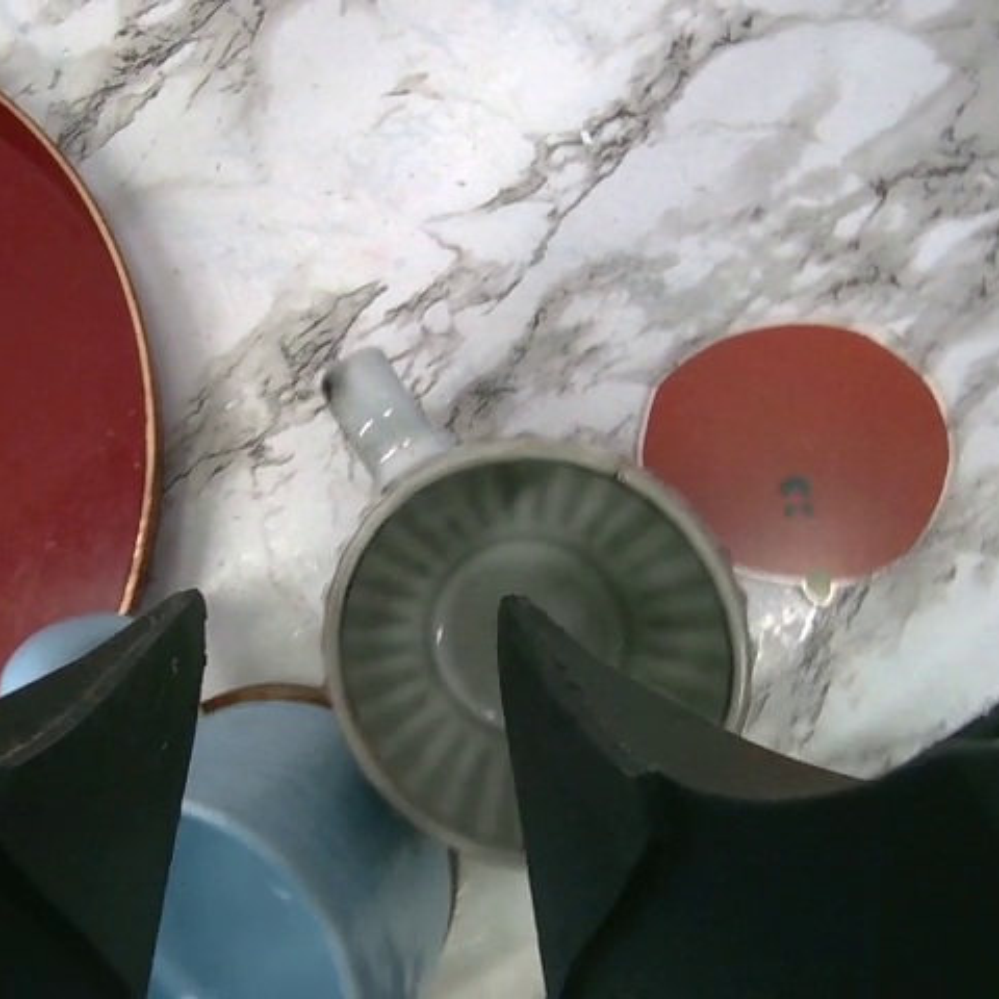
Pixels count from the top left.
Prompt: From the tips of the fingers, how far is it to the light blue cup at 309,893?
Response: Something like 5.8 cm.

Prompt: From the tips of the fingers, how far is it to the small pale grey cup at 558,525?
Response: Something like 10.2 cm.

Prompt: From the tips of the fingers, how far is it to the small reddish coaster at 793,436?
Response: Something like 16.3 cm.

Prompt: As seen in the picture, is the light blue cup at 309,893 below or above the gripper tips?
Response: In the picture, the light blue cup at 309,893 is below the gripper tips.

